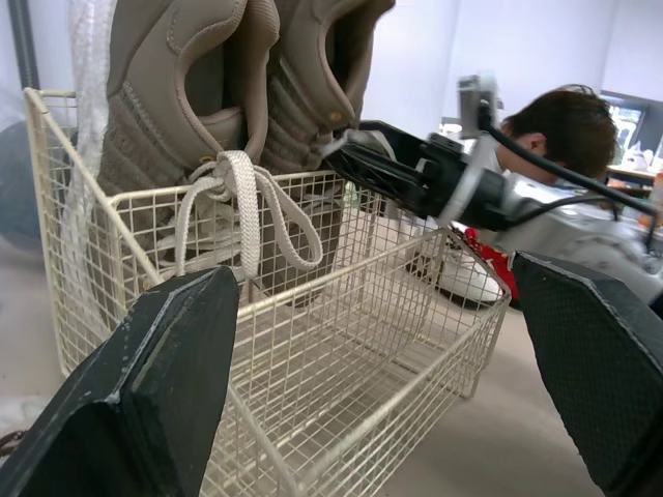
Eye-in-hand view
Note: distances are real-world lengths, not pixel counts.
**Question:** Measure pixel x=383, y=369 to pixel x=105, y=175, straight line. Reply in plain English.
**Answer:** I'd say 26.7 cm.

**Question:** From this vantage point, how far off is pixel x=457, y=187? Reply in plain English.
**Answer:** 27.8 cm from the camera.

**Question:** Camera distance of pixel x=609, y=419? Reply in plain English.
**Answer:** Depth: 6.6 cm.

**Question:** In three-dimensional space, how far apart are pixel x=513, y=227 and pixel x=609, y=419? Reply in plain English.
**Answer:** Roughly 24.8 cm.

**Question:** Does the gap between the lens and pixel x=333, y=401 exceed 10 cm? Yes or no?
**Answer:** yes

